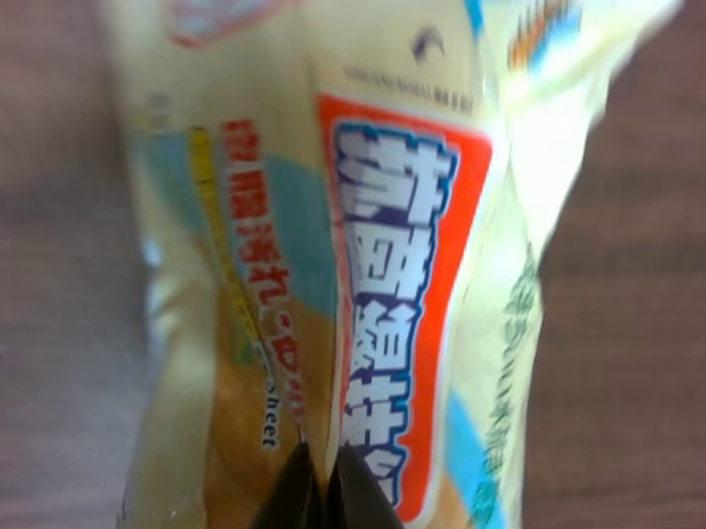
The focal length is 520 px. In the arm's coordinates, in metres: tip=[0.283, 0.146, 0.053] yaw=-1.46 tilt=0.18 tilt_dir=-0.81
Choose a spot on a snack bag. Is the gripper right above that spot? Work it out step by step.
Snack bag: pixel (413, 199)
Spot straight below the gripper: (297, 339)
Offset right in the picture ≈ 0.022 m
Offset up in the picture ≈ 0.046 m
Picture right, in the arm's axes = (cos(yaw), sin(yaw)) = (cos(-1.46), sin(-1.46)) = (0.111, -0.994)
Picture up, in the arm's axes = (-sin(yaw), cos(yaw)) = (0.994, 0.111)
Move = offset right × picture right + offset up × picture up = 0.022 × (0.111, -0.994) + 0.046 × (0.994, 0.111) = (0.048, -0.017) m
New position = tip + move = (0.283, 0.146) + (0.048, -0.017) = (0.331, 0.129) m
Length of the move = √(0.048² + (-0.017)²) = 0.051 m
Lined up (within 0.02 m)? 0.051 ≥ 0.02, so no
